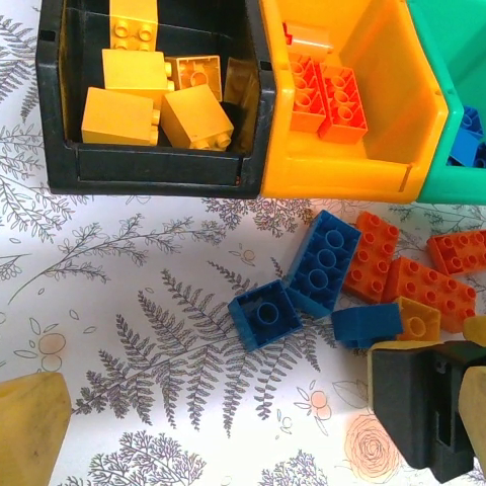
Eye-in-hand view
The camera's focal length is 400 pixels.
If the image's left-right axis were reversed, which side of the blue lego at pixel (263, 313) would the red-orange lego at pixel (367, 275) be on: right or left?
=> left
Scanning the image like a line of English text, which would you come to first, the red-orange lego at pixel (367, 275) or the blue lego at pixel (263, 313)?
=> the blue lego
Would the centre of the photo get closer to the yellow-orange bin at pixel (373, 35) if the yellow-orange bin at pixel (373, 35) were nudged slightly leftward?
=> yes
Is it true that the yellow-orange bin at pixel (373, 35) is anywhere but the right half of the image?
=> no
